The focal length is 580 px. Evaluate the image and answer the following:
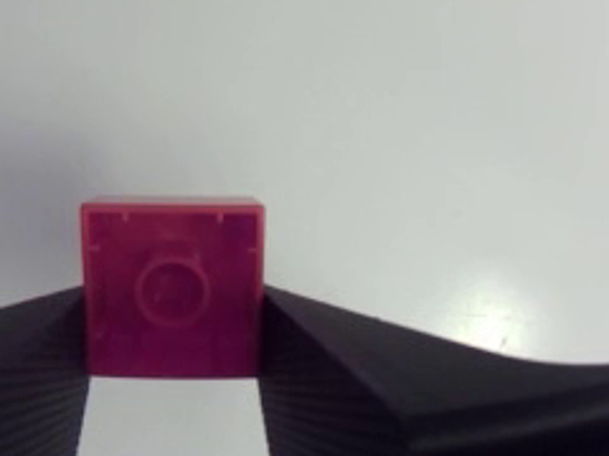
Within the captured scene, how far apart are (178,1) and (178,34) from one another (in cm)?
1.2

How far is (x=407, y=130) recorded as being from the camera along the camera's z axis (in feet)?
0.647

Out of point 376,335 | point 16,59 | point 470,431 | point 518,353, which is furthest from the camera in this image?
point 518,353

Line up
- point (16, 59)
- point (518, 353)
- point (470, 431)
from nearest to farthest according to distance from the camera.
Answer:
point (470, 431), point (16, 59), point (518, 353)

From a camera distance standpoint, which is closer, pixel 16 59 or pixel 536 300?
pixel 16 59

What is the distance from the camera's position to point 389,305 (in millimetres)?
195

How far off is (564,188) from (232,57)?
135 mm

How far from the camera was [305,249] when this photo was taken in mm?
190

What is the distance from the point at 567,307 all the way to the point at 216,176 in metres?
0.143

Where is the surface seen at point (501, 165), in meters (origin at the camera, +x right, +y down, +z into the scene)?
(0.073, -0.021, 0.203)

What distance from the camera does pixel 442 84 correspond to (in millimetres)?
200

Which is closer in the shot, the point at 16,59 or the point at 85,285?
the point at 85,285

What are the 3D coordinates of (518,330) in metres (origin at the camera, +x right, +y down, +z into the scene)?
(0.081, 0.039, 0.204)

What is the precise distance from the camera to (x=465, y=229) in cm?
20.0

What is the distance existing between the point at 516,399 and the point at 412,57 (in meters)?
0.169

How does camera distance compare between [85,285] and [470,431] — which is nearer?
[470,431]

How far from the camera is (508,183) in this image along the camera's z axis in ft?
0.669

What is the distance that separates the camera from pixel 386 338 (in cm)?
7.3

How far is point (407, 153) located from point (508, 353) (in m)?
0.084

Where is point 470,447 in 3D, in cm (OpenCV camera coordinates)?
(1.4, 1.8, 4.4)

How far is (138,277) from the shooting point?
0.094 metres

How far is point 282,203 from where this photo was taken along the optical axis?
0.620 feet
